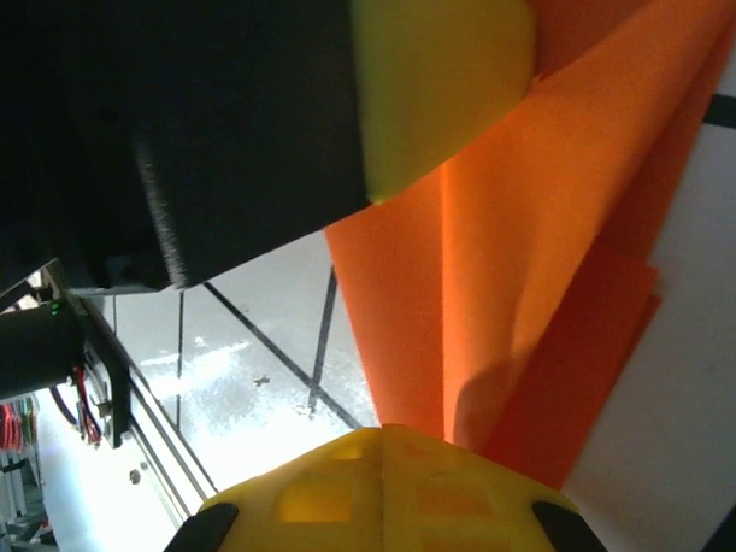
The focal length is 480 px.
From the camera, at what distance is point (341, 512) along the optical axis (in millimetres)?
70

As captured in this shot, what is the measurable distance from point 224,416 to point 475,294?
14.9cm

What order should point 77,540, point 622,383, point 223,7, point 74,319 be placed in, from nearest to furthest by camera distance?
point 223,7 → point 622,383 → point 74,319 → point 77,540

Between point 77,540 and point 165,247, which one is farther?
point 77,540

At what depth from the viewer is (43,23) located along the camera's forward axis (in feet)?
0.203

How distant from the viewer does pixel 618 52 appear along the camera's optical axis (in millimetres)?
74

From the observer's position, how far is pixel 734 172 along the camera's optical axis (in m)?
0.066

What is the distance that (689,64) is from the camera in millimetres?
68

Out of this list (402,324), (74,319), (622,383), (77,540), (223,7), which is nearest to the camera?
(223,7)

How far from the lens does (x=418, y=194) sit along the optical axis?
10.8cm

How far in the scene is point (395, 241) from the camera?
0.382 ft

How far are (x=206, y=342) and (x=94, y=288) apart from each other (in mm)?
134

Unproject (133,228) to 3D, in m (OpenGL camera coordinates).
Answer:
(-0.039, 0.008, -0.078)

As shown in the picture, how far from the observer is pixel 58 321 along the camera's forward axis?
1.144 ft

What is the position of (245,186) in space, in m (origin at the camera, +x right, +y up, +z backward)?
(-0.017, 0.012, -0.066)

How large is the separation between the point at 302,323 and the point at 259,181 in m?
0.090

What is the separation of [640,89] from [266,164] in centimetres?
5.8

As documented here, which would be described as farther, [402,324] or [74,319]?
[74,319]

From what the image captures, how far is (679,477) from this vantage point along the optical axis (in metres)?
0.078

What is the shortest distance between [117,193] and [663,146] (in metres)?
0.085

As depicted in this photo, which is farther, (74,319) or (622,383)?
(74,319)

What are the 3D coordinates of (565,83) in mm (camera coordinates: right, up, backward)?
(34, 33, -80)

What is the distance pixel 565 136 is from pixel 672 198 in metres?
0.020
